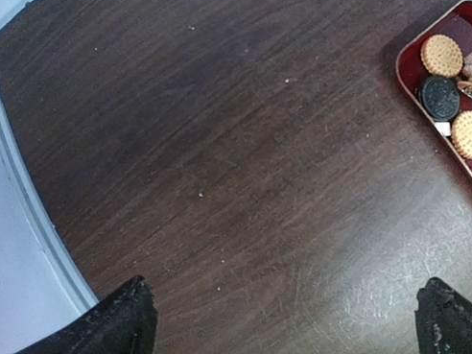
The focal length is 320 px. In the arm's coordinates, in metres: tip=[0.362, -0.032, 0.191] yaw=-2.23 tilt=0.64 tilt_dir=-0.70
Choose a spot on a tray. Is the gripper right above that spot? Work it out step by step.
Tray: at (469, 23)
Going straight down, the gripper lands at: (279, 239)
Error right in the picture ≈ 0.220 m
Error up in the picture ≈ 0.226 m
Picture right, in the arm's axes = (cos(yaw), sin(yaw)) = (cos(-2.23), sin(-2.23)) = (-0.612, -0.790)
Picture up, in the arm's axes = (-sin(yaw), cos(yaw)) = (0.790, -0.612)
Move = error right * picture right + error up * picture up = 0.220 * (-0.612, -0.790) + 0.226 * (0.790, -0.612) = (0.044, -0.312) m
New position = tip + move = (0.362, -0.032) + (0.044, -0.312) = (0.406, -0.344) m
Distance to move = sqrt(0.044^2 + (-0.312)^2) = 0.315 m
Lined up (within 0.02 m)? 0.315 >= 0.02, so no
